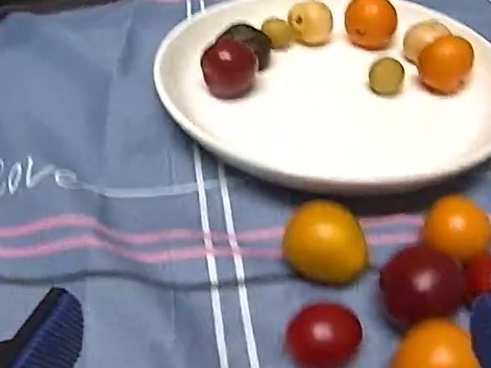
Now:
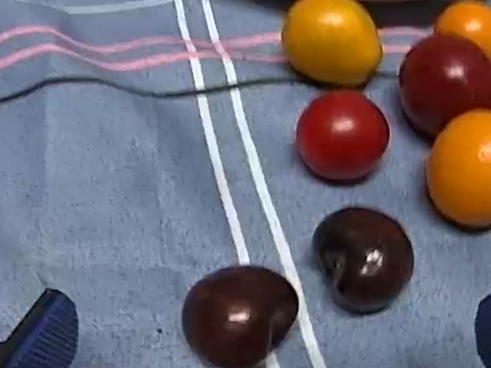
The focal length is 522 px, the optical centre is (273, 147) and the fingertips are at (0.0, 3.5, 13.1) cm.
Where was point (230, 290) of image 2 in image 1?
out of view
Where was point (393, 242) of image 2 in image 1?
out of view
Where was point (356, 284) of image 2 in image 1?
out of view
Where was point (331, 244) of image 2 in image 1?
out of view
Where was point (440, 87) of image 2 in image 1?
[410, 297]
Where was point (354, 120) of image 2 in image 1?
[331, 327]
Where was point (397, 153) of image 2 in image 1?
[371, 346]
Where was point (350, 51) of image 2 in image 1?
[337, 259]
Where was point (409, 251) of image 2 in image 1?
out of view
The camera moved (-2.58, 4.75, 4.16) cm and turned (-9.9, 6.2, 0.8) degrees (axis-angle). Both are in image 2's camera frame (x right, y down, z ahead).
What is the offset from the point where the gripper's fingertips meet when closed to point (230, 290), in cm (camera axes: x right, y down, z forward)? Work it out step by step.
Match in image 1: out of view, so can't triangulate
Depth ≈ 12.9 cm
Right of the camera ≈ -1.1 cm
Down from the camera ≈ 3.7 cm
From the fingertips = (right, down, depth) − fingertips = (-1.1, 3.7, 12.9) − (0.0, 3.5, 13.1) = (-1.1, 0.2, -0.2) cm
Between the fingers? yes
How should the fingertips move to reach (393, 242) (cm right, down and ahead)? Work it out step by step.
Match in image 1: out of view, so can't triangulate
Depth ≈ 14.6 cm
Right of the camera = (x − centre x) × depth ÷ focal length = (393 − 273) × 14.6 ÷ 522 = 3.4 cm
Down from the camera = (y − centre y) × depth ÷ focal length = (242 − 147) × 14.6 ÷ 522 = 2.7 cm
From the fingertips = (right, down, depth) − fingertips = (3.4, 2.7, 14.6) − (0.0, 3.5, 13.1) = (3.4, -0.8, 1.5) cm
Between the fingers? no
